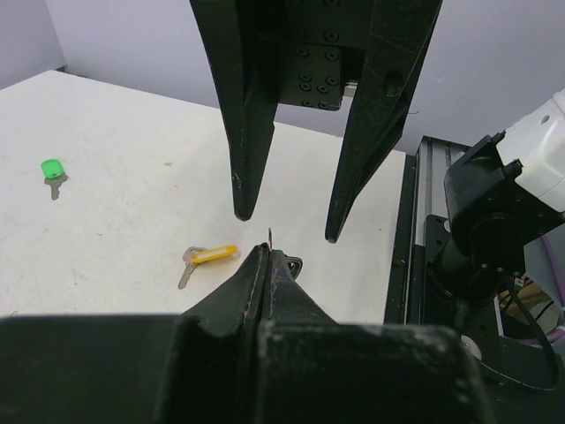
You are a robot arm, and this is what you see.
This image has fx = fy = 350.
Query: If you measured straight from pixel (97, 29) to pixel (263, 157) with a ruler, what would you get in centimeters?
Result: 66.0 centimetres.
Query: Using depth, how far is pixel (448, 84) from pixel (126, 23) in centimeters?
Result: 56.8 centimetres.
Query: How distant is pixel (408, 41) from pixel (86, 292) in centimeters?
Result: 33.5 centimetres.
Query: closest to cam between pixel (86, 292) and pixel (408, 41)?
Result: Pixel (408, 41).
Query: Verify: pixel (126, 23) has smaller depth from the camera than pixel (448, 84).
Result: No.
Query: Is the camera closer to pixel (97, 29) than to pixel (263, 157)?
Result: No.
